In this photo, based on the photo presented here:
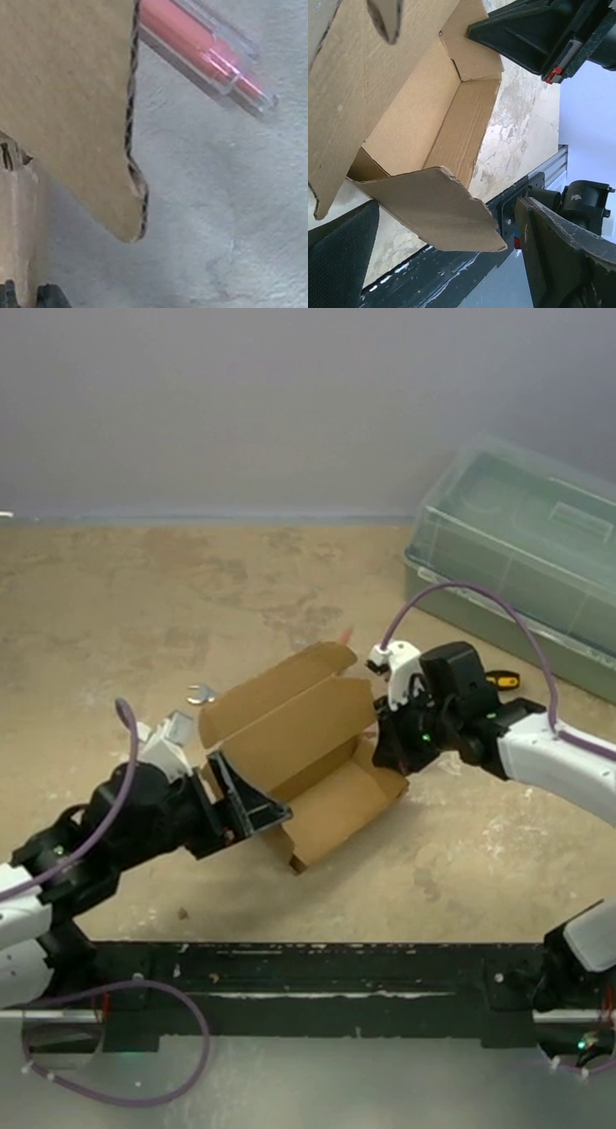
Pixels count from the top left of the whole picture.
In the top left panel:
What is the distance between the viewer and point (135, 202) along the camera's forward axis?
9.1 centimetres

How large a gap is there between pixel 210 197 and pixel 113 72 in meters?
0.113

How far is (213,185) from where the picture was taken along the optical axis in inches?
7.52

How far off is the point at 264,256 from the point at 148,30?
2.66 inches

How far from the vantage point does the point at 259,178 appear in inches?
7.47

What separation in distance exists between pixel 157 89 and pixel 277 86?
0.031 m

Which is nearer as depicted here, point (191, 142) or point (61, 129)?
point (61, 129)

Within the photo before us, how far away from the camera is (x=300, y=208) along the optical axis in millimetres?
189

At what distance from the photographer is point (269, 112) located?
18.8cm

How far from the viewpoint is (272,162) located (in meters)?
0.189

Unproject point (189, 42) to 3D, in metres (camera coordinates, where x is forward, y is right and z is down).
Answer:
(0.183, 0.008, -0.029)

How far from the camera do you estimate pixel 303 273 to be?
19.0 cm

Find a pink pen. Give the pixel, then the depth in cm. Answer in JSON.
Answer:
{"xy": [200, 48], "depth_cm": 18.3}

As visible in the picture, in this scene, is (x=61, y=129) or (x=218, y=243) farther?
(x=218, y=243)

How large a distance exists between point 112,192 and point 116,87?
1.8 centimetres

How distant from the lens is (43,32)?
0.093m

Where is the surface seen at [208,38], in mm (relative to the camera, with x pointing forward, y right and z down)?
(183, 13, -30)
